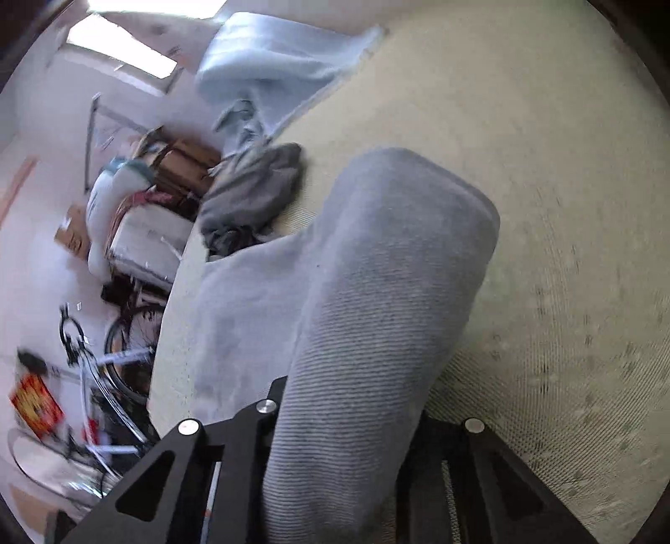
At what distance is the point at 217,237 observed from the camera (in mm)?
421

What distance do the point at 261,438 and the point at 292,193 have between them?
40.6 centimetres

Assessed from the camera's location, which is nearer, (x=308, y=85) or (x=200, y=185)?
(x=308, y=85)

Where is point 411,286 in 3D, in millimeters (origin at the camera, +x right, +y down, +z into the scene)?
(23, -1, 70)

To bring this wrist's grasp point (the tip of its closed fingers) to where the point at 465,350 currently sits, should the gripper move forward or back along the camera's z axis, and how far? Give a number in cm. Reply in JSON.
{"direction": "forward", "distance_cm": 2.2}

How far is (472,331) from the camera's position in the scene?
153 millimetres

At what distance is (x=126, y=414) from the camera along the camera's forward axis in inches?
42.73

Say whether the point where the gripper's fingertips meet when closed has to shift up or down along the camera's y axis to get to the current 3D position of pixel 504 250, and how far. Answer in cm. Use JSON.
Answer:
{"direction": "up", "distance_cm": 6.3}

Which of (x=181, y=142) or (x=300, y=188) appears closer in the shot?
(x=300, y=188)

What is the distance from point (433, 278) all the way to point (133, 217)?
1.350m

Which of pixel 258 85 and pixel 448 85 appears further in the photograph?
pixel 258 85

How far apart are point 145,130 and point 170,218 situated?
758mm

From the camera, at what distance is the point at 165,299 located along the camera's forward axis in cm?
151.5

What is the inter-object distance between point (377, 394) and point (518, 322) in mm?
129

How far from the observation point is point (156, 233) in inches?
41.19

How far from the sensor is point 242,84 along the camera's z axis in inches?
26.81

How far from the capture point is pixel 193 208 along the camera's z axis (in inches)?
53.72

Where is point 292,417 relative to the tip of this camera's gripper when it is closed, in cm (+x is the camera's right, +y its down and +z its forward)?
(-1.1, -0.3, -6.8)

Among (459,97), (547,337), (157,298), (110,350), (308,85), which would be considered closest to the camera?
(547,337)

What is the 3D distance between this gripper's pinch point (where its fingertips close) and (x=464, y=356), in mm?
91

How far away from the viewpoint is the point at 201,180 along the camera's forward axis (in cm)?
128.4

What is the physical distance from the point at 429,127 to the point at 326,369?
30.5 centimetres

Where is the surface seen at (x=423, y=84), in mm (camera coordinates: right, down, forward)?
(146, -316, 291)

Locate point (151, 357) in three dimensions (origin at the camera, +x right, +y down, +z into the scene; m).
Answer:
(-1.062, 0.417, 1.248)

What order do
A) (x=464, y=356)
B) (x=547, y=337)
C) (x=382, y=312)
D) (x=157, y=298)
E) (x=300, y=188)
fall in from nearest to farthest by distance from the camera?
(x=382, y=312)
(x=547, y=337)
(x=464, y=356)
(x=300, y=188)
(x=157, y=298)

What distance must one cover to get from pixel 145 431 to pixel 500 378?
6.155 ft

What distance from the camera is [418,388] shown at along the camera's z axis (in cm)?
6.4
